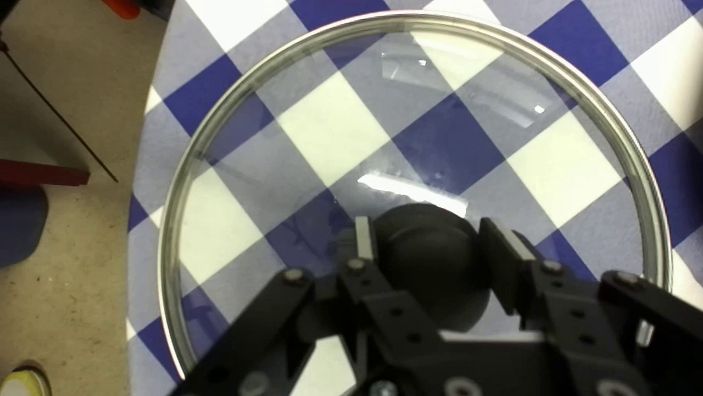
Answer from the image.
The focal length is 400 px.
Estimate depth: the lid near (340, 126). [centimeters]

20.7

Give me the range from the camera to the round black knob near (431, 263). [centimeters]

15.0

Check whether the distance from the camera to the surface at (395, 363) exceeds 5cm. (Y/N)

Y

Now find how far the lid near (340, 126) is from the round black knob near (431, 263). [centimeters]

9.1

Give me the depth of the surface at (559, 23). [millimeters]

208

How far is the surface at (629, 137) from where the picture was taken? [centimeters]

19.5

